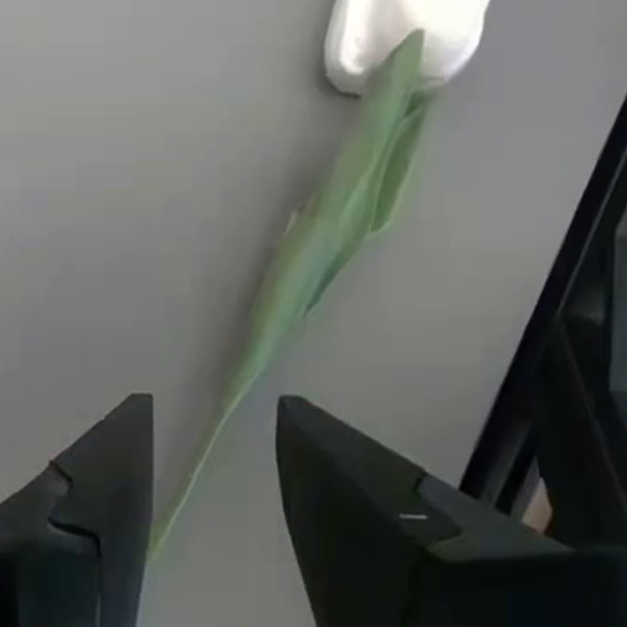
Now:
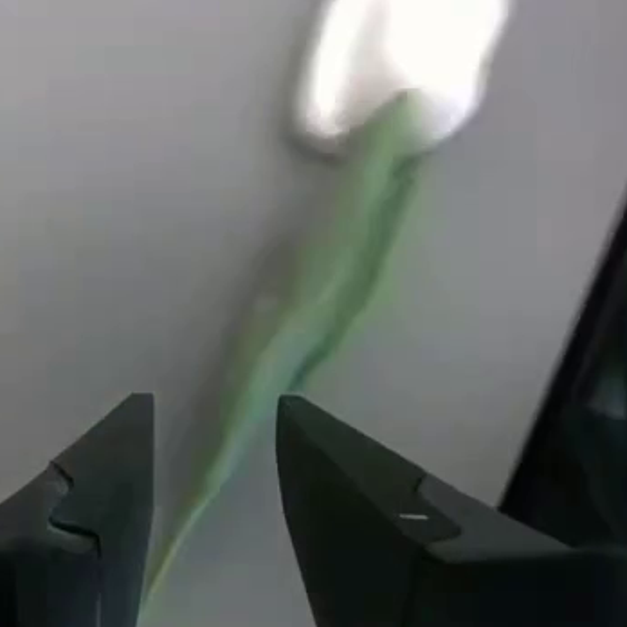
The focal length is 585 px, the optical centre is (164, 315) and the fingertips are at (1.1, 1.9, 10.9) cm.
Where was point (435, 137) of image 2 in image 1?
[447, 72]
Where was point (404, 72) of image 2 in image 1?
[420, 15]
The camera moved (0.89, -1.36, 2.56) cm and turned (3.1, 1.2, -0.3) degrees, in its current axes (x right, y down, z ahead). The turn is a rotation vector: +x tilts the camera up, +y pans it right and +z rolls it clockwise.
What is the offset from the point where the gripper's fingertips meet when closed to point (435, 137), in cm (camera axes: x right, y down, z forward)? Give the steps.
In image 1: (447, 72)
Lens distortion: small, but the shift is too small to rely on once the turn is undone
Depth by eye ≈ 12.1 cm
Right of the camera = (x - centre x) · depth / focal length = (435 - 164) · 12.1 / 585 = 5.6 cm
Down from the camera = (y - centre y) · depth / focal length = (137 - 315) · 12.1 / 585 = -3.7 cm
Offset = (right, down, depth) - fingertips = (5.6, -3.7, 12.1) - (1.1, 1.9, 10.9) = (4.5, -5.6, 1.2) cm
Between the fingers? no
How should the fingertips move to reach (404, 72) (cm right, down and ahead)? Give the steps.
In image 1: (420, 15)
Lens distortion: small, but the shift is too small to rely on once the turn is undone
Depth by eye ≈ 11.6 cm
Right of the camera = (x - centre x) · depth / focal length = (404 - 164) · 11.6 / 585 = 4.8 cm
Down from the camera = (y - centre y) · depth / focal length = (72 - 315) · 11.6 / 585 = -4.8 cm
Offset = (right, down, depth) - fingertips = (4.8, -4.8, 11.6) - (1.1, 1.9, 10.9) = (3.7, -6.7, 0.7) cm
Between the fingers? no
